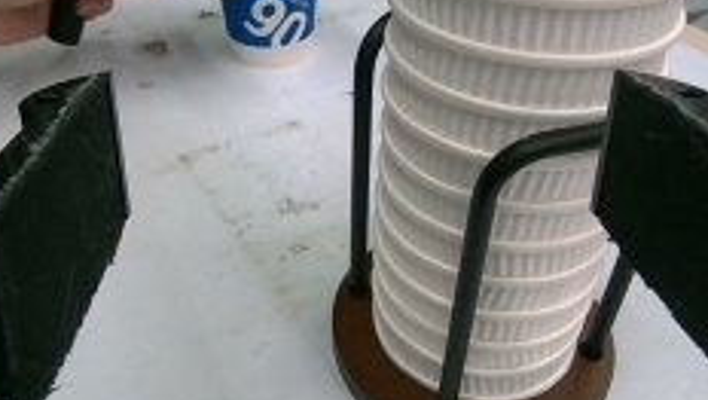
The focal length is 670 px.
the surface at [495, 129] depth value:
170 millimeters.
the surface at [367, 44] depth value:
209 millimeters.
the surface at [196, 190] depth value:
341 millimeters.
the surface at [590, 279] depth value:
215 millimeters.
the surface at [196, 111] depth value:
401 millimeters.
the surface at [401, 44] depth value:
180 millimeters.
